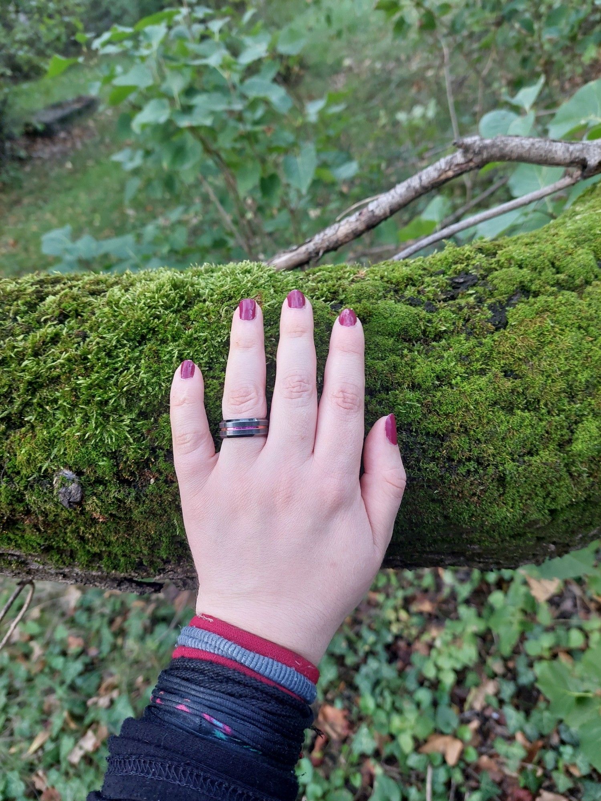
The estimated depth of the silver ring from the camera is 26.4 centimeters.
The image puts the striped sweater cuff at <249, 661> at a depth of 23.8 centimeters.
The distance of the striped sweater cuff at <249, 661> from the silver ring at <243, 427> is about 10.9 centimeters.
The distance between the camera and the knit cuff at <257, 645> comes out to 24.3 centimeters.
